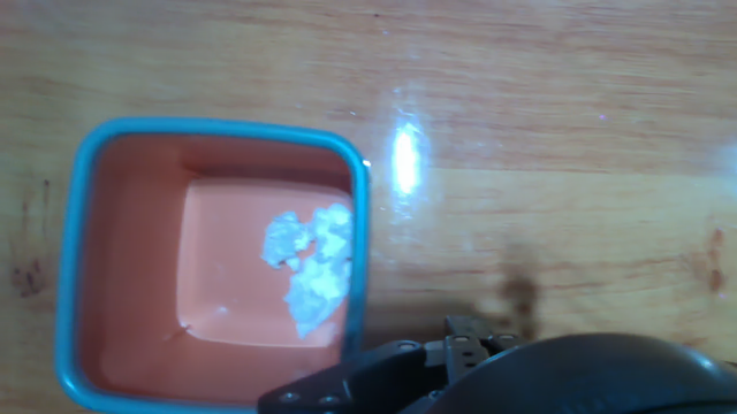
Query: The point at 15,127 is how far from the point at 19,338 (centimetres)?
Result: 17.3 centimetres
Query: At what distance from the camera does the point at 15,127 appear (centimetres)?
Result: 42.8 centimetres
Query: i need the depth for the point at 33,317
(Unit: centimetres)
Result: 42.2 centimetres
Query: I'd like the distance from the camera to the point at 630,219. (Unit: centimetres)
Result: 41.6 centimetres
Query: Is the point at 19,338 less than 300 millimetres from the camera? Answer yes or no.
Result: no
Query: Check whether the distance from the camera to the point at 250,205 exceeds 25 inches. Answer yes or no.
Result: no
